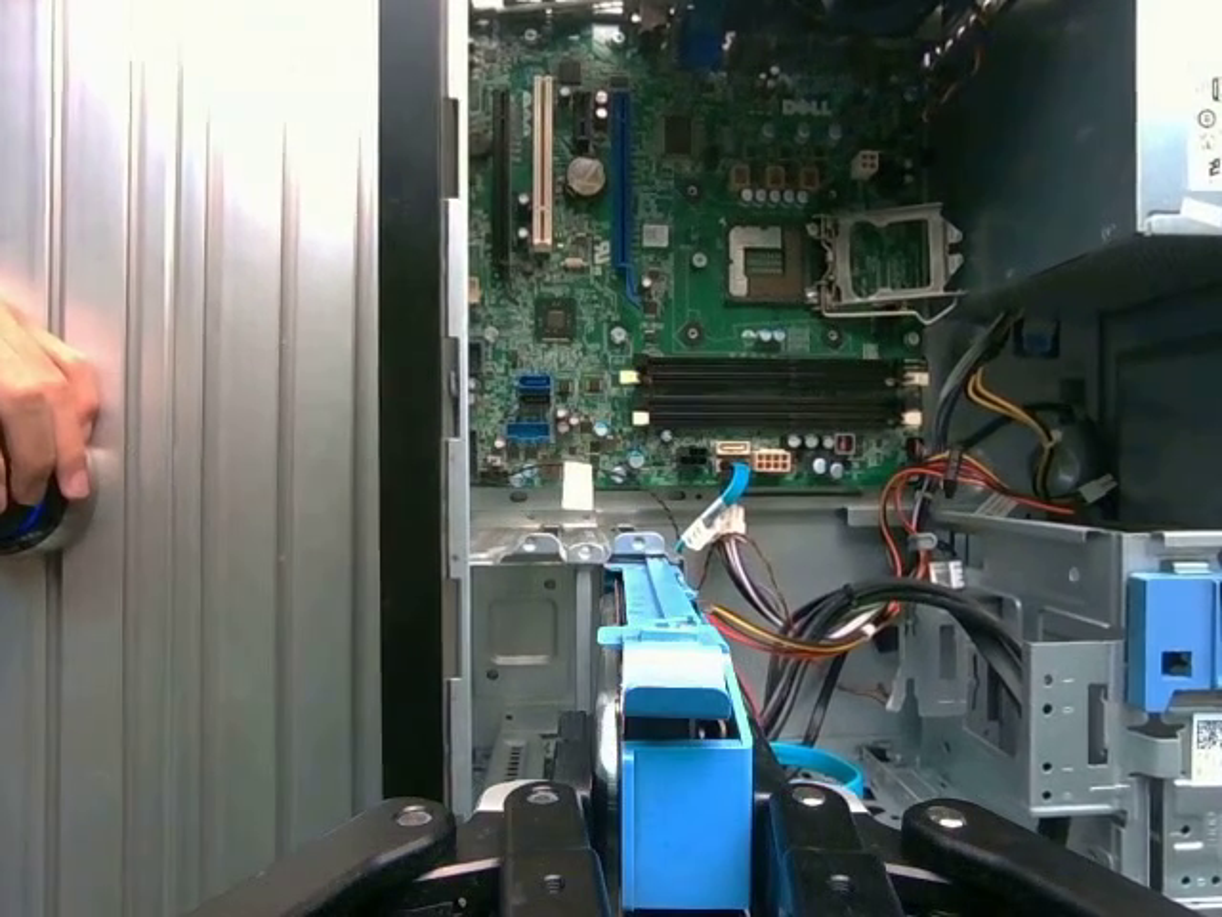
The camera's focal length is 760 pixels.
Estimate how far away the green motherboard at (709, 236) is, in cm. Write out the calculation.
Real size ≈ 22.0 cm
Edges: (707, 483), (712, 72)
Size in pixels = √((712 − 707)² + (483 − 72)²) = 411 px
Distance from the camera = focal length × real size ÷ size in pixels = 760 × 22.0 ÷ 411 = 40.7 cm
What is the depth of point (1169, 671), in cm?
26.0
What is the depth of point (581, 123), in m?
0.39
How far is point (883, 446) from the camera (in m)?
0.41
